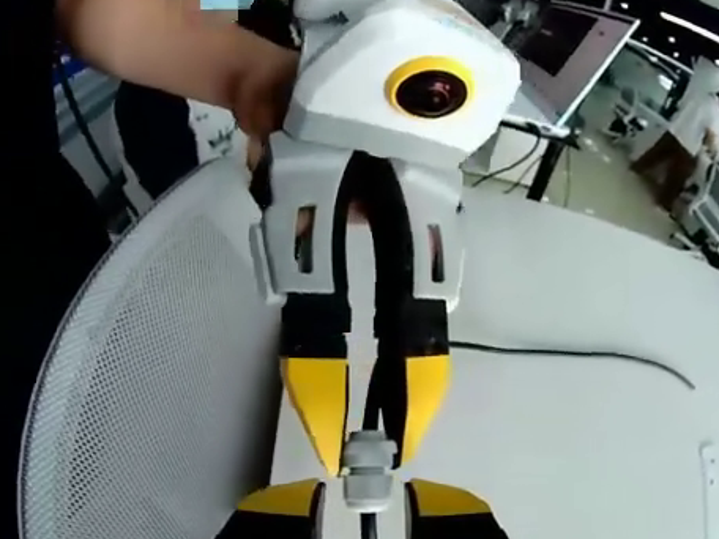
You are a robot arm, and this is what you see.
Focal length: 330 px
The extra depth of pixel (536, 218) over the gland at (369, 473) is 39 cm.
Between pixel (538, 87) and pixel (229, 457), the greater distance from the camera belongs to pixel (538, 87).
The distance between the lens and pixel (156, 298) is 22 cm.
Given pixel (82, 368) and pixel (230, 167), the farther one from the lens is pixel (230, 167).
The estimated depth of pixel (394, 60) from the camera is 8 cm.
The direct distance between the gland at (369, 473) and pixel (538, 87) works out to 62 cm.
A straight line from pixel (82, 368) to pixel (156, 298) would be 8 cm long.
